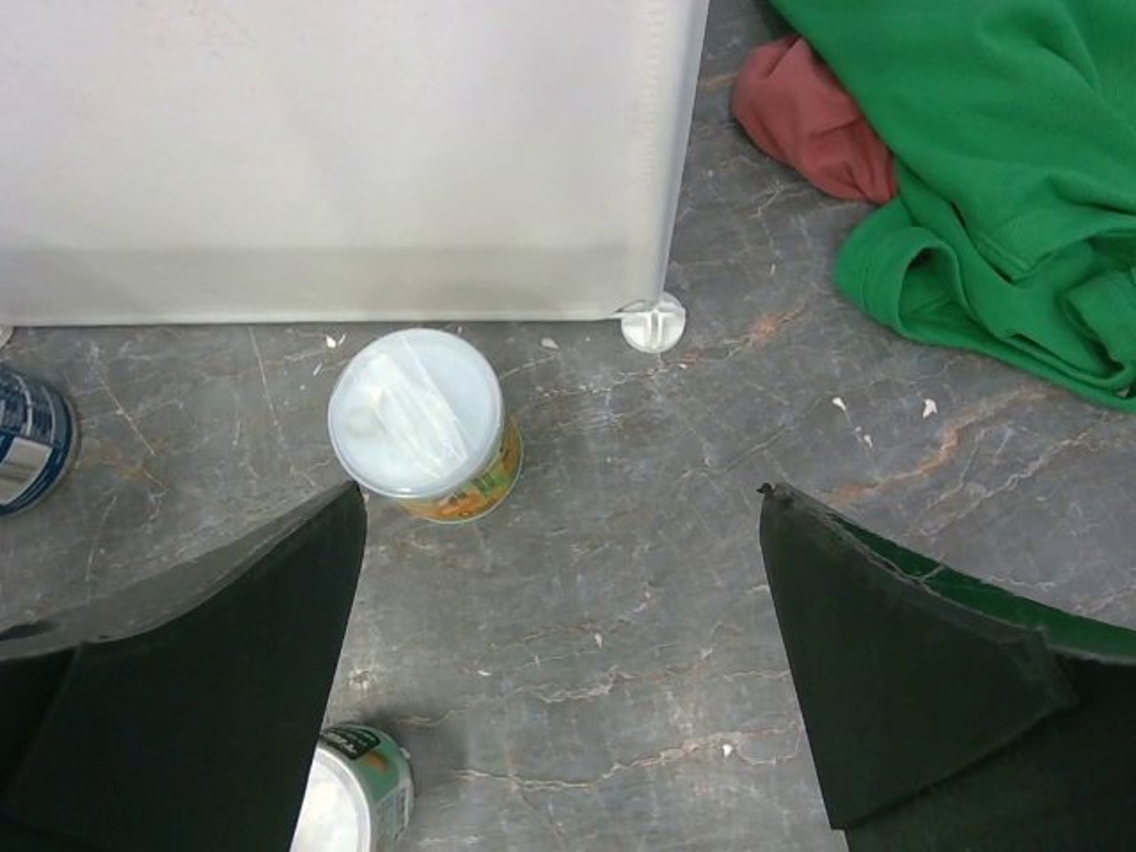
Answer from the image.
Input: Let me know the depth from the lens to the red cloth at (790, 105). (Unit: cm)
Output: Around 37.7 cm.
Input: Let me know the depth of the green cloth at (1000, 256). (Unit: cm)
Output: Around 33.3 cm.
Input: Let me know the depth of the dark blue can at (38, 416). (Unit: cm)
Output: Around 36.5 cm.
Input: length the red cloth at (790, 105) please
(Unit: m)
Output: It comes to about 0.106 m.
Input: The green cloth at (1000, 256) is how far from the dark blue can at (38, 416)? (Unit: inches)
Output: Just about 19.6 in.
